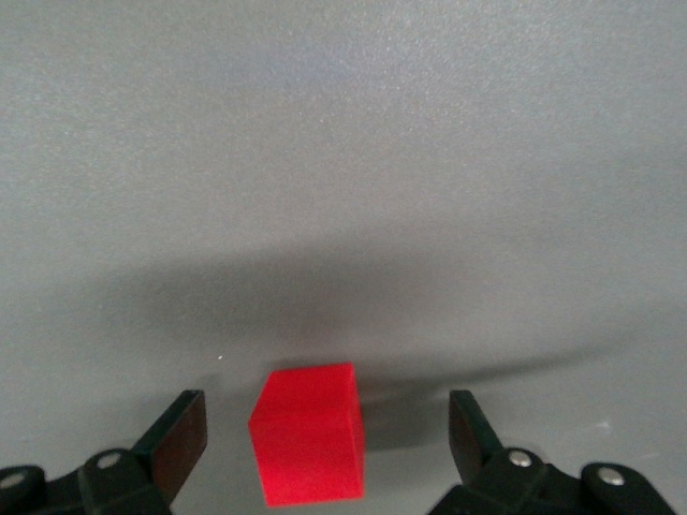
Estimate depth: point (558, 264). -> 0.160m
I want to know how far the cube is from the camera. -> 0.133m
